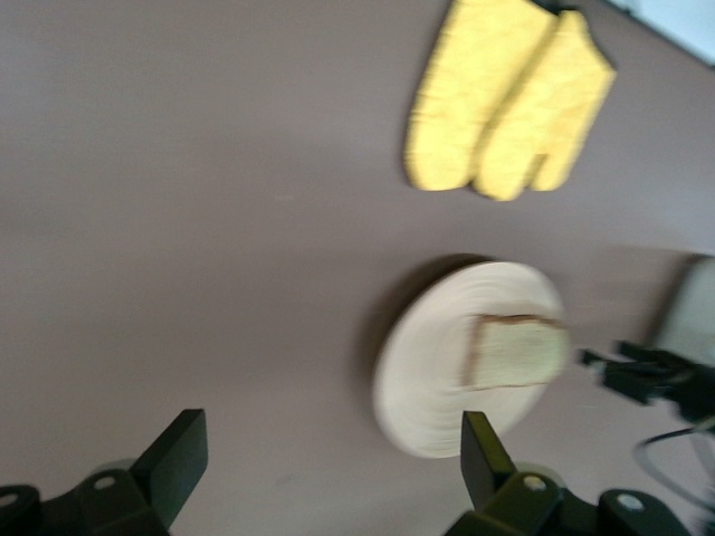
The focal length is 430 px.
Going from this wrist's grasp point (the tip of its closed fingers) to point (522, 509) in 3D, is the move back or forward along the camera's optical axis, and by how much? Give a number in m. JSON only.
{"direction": "back", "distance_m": 0.070}

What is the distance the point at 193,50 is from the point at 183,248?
18.1 cm

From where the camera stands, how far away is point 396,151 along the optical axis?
1.601ft

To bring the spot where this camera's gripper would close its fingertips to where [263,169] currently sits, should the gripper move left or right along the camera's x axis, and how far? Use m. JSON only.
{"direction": "left", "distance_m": 0.088}

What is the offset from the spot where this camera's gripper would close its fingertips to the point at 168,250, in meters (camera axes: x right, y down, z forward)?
(-0.179, -0.084, 0.259)

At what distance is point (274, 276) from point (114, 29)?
0.262 meters

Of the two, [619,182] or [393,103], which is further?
[619,182]

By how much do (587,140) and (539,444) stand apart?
1.780ft

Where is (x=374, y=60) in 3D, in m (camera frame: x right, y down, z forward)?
(0.014, -0.219, 0.445)

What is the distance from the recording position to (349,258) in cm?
50.9

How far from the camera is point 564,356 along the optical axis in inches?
29.26

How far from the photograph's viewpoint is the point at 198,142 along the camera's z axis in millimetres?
404

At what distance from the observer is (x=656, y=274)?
77.5 cm

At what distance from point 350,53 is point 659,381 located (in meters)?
0.571

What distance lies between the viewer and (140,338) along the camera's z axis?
440 mm

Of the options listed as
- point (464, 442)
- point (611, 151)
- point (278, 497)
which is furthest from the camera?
point (611, 151)

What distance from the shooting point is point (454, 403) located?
651 millimetres

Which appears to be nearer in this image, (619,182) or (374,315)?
(374,315)

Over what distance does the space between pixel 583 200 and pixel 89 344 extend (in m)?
0.658

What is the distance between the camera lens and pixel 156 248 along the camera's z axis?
41.9 centimetres

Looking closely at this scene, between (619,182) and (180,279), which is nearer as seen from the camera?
(180,279)

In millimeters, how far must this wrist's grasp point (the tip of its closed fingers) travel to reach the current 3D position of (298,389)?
391

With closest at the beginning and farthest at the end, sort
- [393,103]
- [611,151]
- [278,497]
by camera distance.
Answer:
[393,103]
[278,497]
[611,151]

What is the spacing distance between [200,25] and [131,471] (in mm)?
382

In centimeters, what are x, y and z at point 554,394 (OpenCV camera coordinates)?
(34.5, 21.7, 76.7)

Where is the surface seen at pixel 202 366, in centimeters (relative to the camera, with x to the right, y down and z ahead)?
(-17.5, 10.4, 47.8)

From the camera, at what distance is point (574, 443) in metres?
0.847
